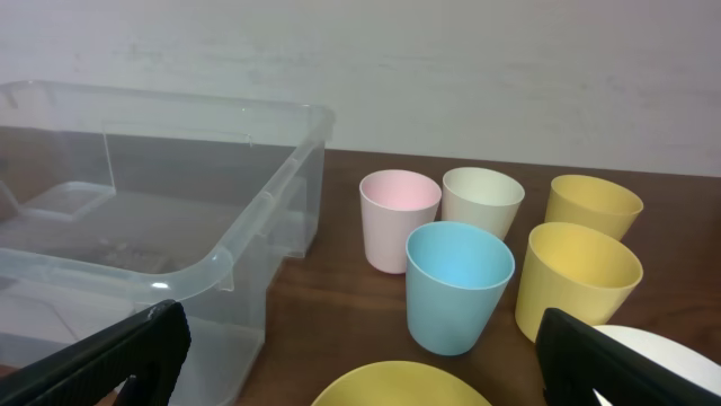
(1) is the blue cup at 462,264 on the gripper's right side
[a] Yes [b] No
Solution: a
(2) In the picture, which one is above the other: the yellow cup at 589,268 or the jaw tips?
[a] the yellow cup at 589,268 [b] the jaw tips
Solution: a
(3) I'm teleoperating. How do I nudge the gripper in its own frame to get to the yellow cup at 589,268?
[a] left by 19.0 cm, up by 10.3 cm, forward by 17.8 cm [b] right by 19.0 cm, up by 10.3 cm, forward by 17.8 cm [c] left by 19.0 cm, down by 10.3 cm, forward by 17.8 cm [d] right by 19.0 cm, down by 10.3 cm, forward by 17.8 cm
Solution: d
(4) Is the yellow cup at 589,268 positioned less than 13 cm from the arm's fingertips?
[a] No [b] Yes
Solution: a
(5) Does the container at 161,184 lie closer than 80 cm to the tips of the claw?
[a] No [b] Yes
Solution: b
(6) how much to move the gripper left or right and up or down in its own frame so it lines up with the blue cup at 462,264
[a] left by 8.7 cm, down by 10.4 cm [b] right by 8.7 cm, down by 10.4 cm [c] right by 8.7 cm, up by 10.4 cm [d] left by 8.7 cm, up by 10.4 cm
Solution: b
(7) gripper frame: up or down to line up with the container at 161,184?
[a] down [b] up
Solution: a
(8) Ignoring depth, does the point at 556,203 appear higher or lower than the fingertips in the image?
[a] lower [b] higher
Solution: b
